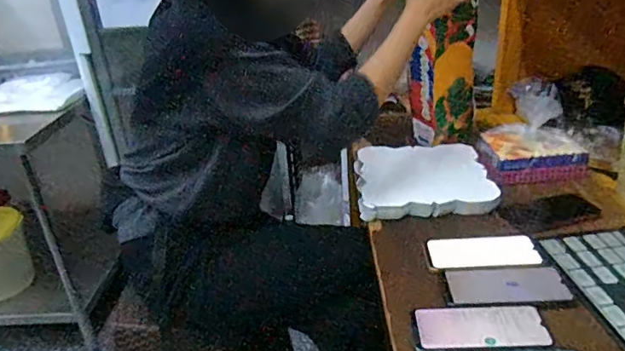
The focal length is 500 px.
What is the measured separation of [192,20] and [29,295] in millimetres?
1368

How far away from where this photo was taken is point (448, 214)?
87.1cm

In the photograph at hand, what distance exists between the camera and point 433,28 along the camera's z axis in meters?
0.958

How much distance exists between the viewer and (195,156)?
0.831 meters

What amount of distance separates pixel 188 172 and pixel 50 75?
1151 mm

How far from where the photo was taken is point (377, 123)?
1.271 m

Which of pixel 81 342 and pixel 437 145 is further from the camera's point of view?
pixel 81 342

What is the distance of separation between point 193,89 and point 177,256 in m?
0.292

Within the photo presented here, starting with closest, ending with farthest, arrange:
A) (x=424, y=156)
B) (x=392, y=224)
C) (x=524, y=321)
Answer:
(x=524, y=321), (x=392, y=224), (x=424, y=156)

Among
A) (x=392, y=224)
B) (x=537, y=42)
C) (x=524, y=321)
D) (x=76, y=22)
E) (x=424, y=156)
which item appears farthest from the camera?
(x=76, y=22)

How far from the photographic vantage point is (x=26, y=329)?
1.695 metres

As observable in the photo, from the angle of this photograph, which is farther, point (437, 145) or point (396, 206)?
point (437, 145)

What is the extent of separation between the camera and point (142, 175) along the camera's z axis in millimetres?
854

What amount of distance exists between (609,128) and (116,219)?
98.9cm

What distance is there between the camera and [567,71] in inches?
44.95

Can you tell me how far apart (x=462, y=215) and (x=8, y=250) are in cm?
154.8

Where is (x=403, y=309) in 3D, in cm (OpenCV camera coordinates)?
(12.5, 18.4, 67.9)

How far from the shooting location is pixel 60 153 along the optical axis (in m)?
1.508

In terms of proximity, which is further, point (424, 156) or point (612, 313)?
point (424, 156)

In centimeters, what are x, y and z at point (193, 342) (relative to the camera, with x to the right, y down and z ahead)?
(-21.8, 30.8, 91.3)

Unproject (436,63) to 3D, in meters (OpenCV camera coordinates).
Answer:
(0.246, -0.223, 0.984)

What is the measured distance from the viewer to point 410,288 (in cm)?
70.8

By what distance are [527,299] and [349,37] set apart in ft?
2.099
